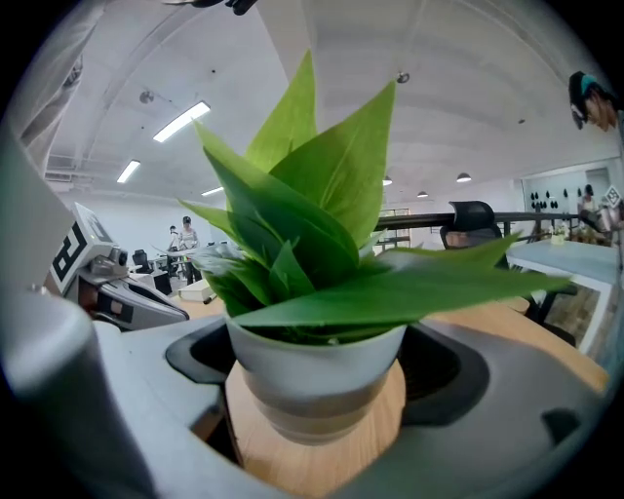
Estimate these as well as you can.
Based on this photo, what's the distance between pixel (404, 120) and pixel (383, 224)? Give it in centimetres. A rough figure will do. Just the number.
391
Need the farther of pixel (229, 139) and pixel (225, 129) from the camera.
pixel (229, 139)
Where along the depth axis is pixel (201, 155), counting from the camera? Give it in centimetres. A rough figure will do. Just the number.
325
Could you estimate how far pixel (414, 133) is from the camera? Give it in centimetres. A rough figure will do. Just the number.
299
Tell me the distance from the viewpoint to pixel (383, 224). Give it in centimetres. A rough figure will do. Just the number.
76
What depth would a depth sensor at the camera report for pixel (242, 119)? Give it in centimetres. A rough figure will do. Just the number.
246
